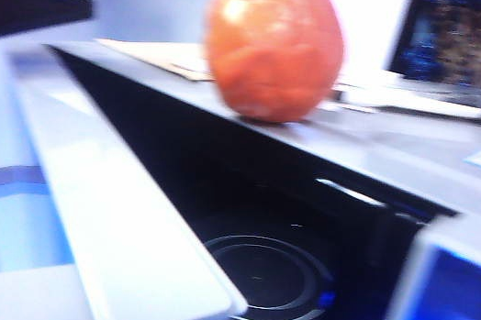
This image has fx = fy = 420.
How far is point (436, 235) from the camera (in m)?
0.150
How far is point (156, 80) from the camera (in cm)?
30.0
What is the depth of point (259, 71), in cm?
19.0
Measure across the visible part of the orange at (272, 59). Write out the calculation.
Real span ≈ 6.5 cm
Edge pixels: (207, 59), (341, 59)
Apparent span = 341 − 207 = 134 px
